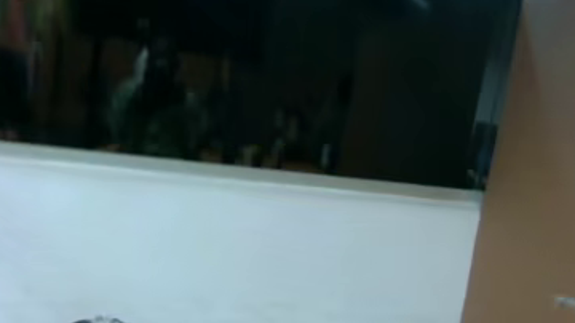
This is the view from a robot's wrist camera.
Measure how far the spot at (505, 271) and the spot at (392, 87) are from each other. [m]

0.394 m

What's the z-distance of the spot at (216, 147) from the camera? [m]

0.886 m

Compute the depth of the spot at (505, 271) in camera coordinates. [m]

0.904 m

What's the depth to the spot at (189, 119)? [m]

0.865 m

What depth would a depth sensor at the camera report for the spot at (438, 34)? [m]

0.944 m

